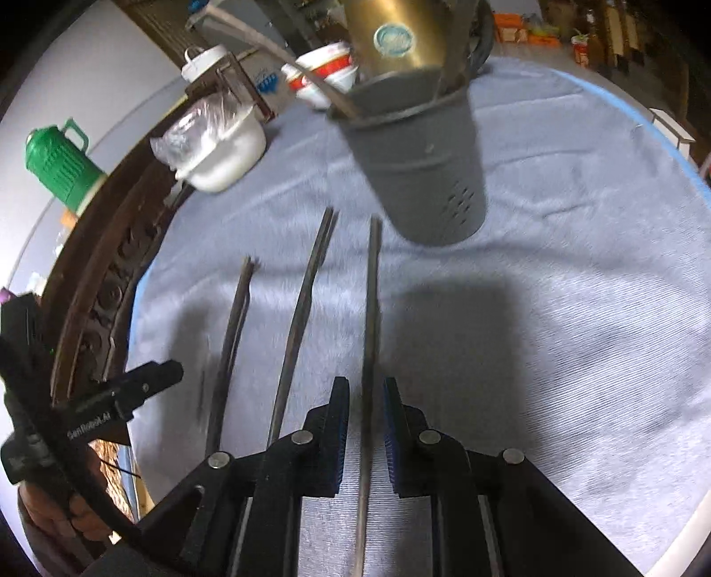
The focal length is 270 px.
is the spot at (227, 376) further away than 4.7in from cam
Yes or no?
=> Yes.
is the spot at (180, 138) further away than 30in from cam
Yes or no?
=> No.
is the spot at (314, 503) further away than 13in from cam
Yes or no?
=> No.
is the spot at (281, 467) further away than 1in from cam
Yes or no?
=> Yes.
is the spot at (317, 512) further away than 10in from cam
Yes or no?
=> No.
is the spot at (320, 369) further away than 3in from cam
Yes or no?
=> Yes.
